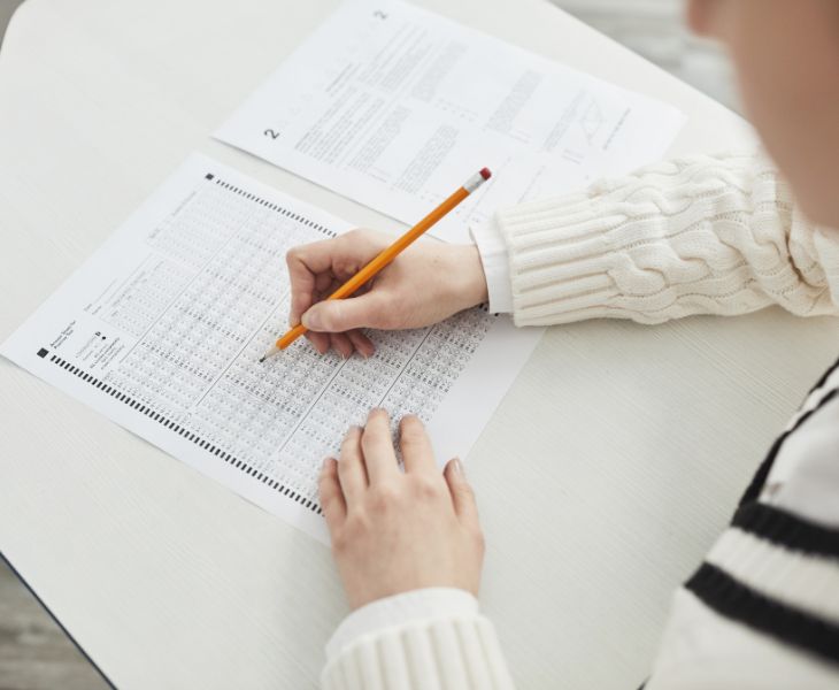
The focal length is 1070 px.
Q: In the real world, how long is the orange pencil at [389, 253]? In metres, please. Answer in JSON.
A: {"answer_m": 0.175}
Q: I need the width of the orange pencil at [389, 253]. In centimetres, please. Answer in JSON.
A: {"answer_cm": 0.7}
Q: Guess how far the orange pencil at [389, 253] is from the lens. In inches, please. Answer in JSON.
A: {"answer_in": 25.0}
